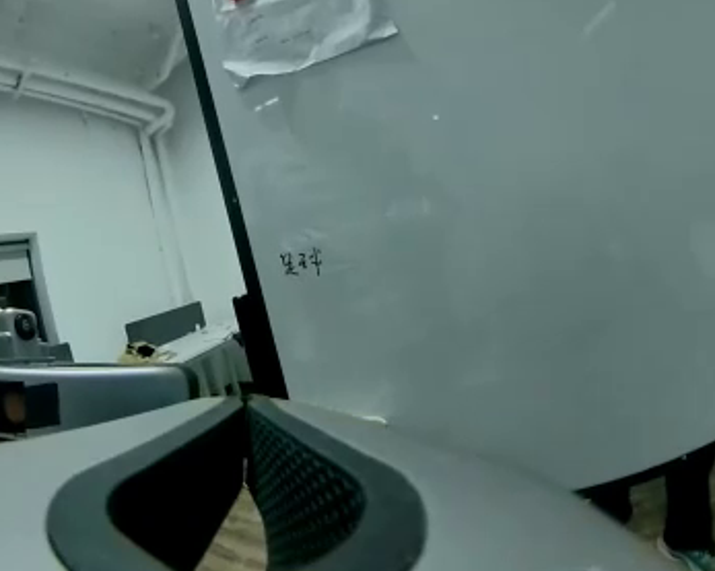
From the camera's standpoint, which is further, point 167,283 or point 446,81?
point 167,283

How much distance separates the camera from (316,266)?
34.3 centimetres

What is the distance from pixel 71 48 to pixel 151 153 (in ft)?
4.170

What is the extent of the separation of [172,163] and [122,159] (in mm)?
504

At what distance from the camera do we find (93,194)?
1.767 metres

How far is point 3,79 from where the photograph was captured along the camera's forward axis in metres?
0.834

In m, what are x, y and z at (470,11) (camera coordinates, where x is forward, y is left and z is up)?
(0.258, -0.138, 0.268)

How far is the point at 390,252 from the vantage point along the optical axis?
326mm

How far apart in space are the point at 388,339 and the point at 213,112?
0.347 m

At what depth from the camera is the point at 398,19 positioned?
0.890 feet

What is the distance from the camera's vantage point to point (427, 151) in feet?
0.980

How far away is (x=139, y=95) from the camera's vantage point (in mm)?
1860

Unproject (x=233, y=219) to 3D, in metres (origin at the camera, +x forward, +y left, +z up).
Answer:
(0.350, 0.148, 0.080)

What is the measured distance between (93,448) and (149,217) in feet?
9.576

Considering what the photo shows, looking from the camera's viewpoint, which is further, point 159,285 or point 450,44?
point 159,285

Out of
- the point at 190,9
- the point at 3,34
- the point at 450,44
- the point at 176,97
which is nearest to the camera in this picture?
the point at 450,44

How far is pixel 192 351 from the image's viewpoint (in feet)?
6.056
